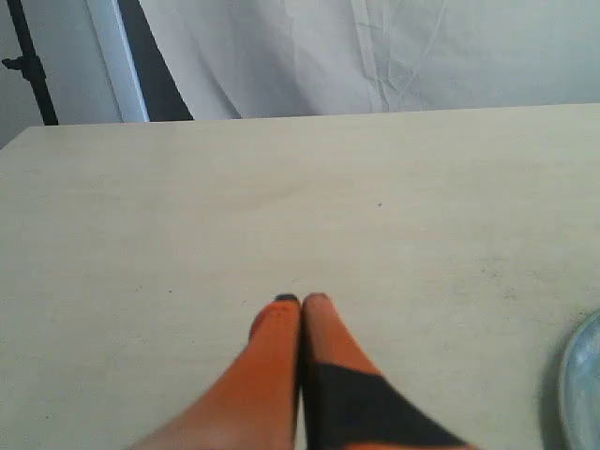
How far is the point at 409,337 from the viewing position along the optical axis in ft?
1.124

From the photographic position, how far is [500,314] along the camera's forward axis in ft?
1.171

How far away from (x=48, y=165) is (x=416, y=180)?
1.518 ft

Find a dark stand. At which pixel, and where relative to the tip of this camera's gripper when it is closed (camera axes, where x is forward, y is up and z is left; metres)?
(23,56), offset (0.642, 0.273, 0.451)

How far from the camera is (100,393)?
1.036 feet

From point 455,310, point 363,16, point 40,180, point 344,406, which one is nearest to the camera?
point 344,406

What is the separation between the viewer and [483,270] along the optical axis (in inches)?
15.67

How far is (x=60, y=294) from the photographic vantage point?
0.396 meters

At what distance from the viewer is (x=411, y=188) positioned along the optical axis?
0.512 m

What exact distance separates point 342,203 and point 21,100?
2.388 ft

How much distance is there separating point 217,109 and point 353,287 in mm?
573

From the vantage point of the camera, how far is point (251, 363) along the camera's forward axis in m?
0.082

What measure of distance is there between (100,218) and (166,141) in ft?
0.611

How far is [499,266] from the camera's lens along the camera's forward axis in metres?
0.402

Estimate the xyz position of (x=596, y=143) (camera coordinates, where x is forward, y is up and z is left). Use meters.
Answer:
(0.580, 0.075, -0.371)

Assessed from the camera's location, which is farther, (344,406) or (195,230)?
(195,230)

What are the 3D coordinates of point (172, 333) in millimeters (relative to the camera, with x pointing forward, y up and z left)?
(356, -99, 97)

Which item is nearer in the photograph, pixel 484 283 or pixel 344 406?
pixel 344 406
